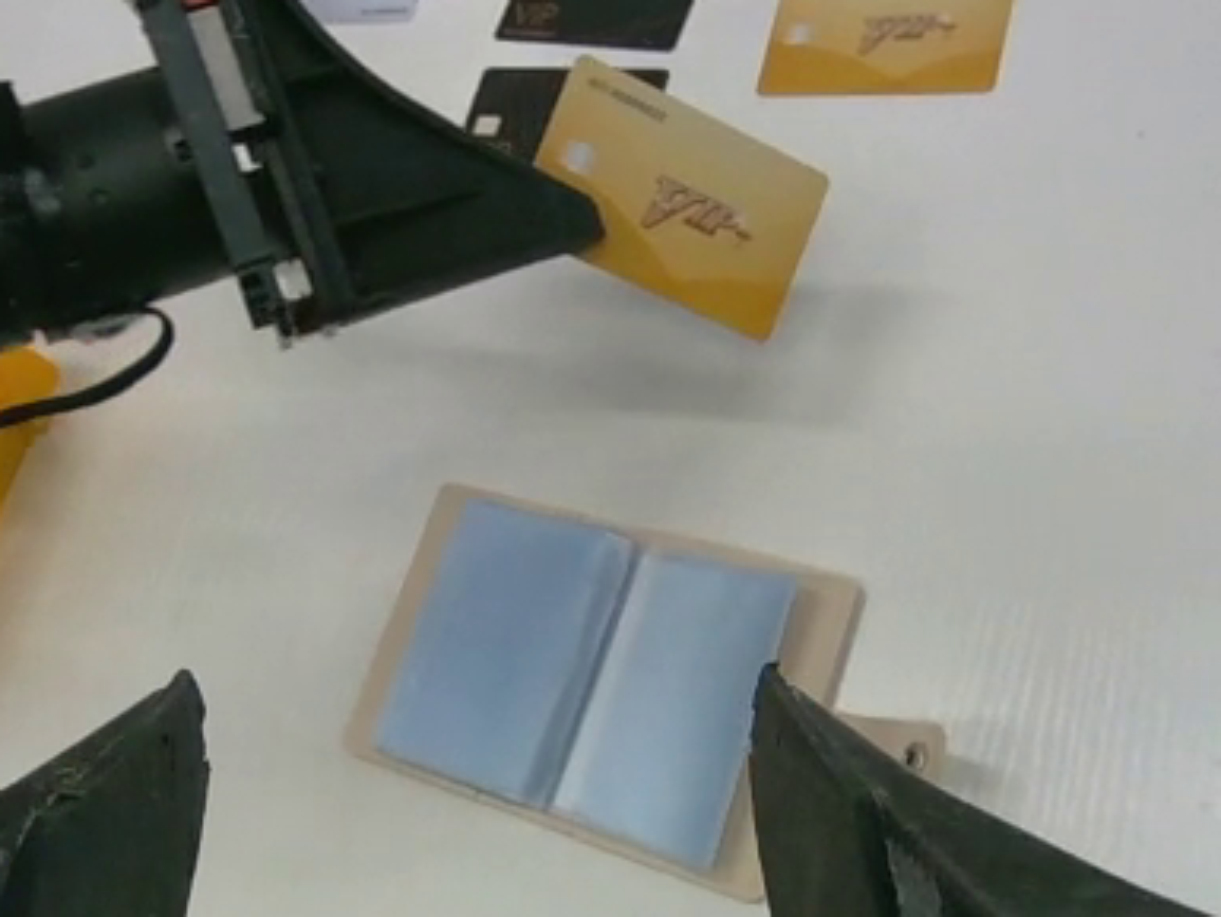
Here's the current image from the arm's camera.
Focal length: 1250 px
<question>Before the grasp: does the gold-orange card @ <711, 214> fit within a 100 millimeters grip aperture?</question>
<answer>Yes</answer>
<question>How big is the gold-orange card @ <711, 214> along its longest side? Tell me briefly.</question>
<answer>Best guess, 82 millimeters.</answer>
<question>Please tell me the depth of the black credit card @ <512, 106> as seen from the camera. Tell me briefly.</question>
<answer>The black credit card @ <512, 106> sits about 510 millimeters away.</answer>
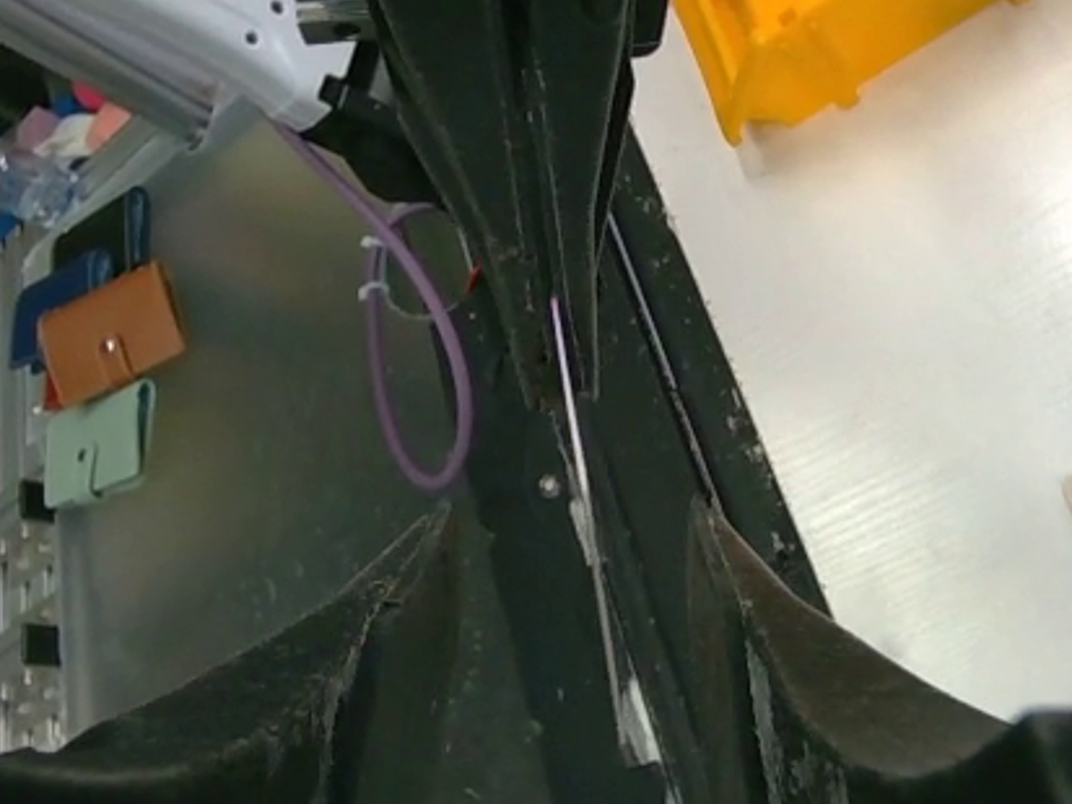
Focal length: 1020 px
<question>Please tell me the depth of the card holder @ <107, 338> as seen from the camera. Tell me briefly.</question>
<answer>The card holder @ <107, 338> sits about 747 millimeters away.</answer>
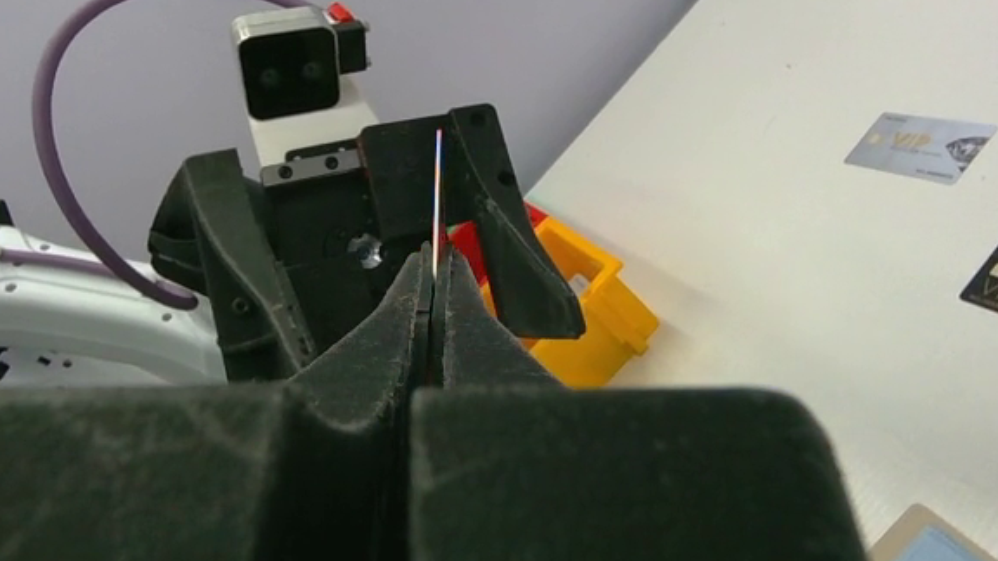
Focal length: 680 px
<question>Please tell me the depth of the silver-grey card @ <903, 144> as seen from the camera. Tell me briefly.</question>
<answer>The silver-grey card @ <903, 144> sits about 497 millimeters away.</answer>
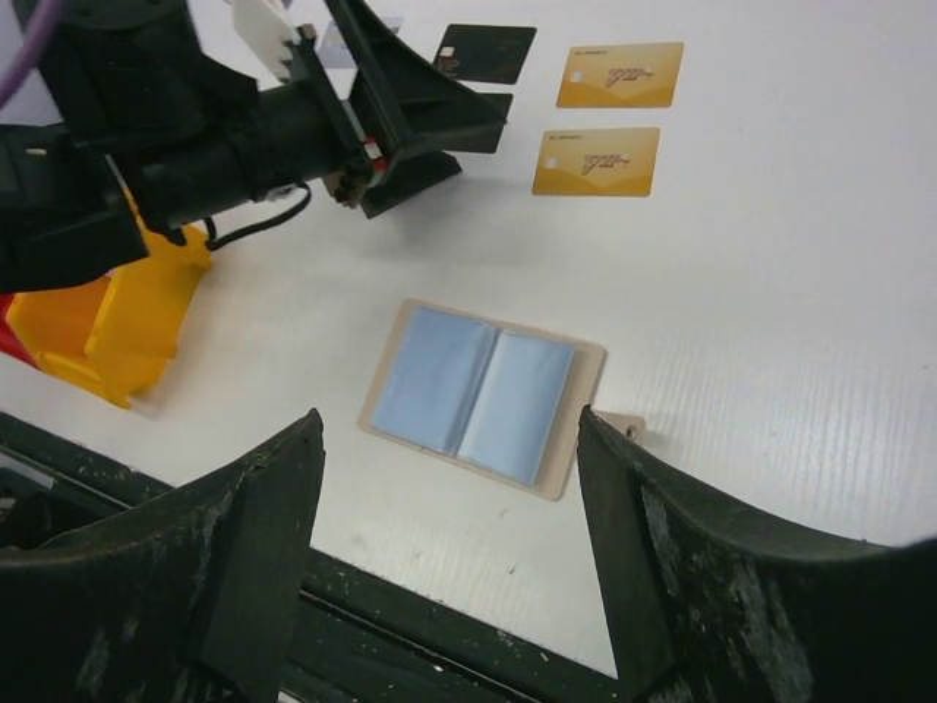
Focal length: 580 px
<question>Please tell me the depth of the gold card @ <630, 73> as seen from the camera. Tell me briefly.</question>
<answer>The gold card @ <630, 73> sits about 420 millimeters away.</answer>
